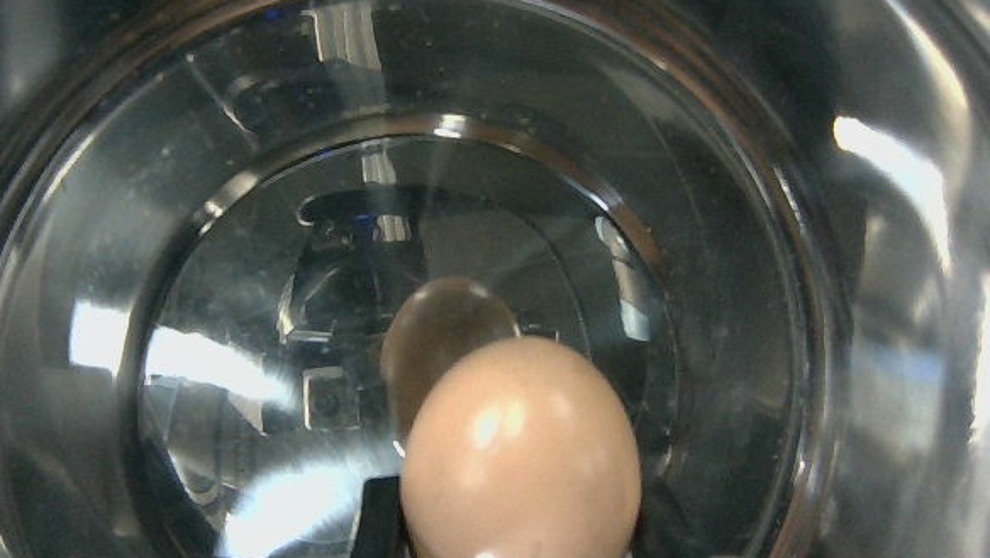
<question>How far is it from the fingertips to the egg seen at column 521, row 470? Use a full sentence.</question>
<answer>The distance separating the egg seen at column 521, row 470 from the fingertips is 4.0 cm.</answer>
